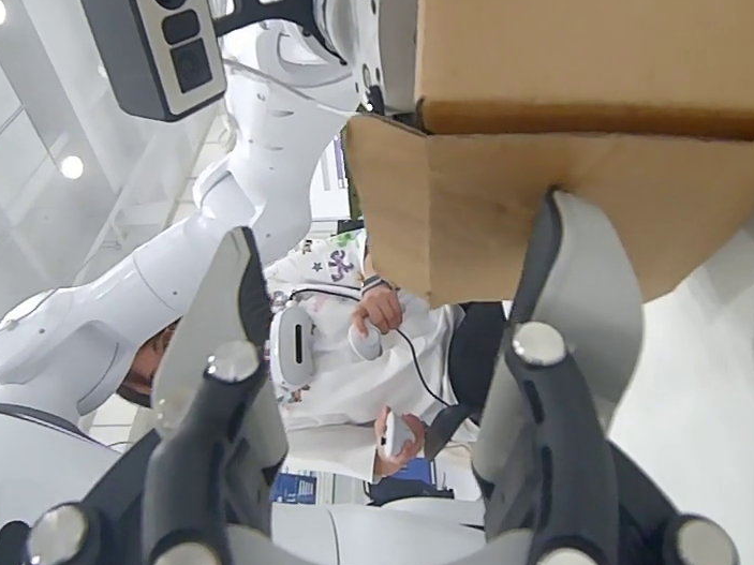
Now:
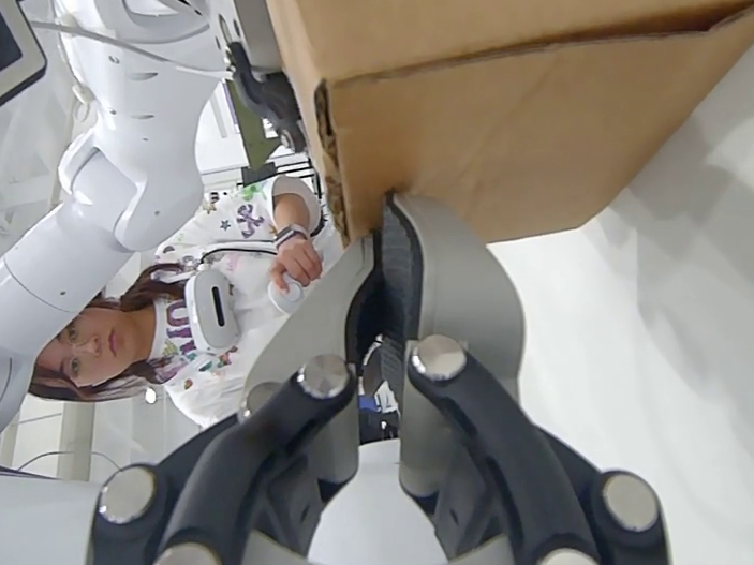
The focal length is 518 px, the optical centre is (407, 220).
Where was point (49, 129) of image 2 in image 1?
[176, 161]
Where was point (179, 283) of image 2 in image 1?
[268, 310]
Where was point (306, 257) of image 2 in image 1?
[389, 306]
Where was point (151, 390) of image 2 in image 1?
hidden
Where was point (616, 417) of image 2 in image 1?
[681, 461]
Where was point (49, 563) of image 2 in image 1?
hidden
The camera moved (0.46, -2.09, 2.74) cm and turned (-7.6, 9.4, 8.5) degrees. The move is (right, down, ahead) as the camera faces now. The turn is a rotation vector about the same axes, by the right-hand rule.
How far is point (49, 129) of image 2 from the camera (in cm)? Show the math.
In image 1: (176, 161)
Lens distortion: too large to triangulate
Estimated depth ~ 559.1 cm
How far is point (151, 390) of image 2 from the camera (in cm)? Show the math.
In image 1: hidden, so can't triangulate
Estimated depth ~ 94.2 cm
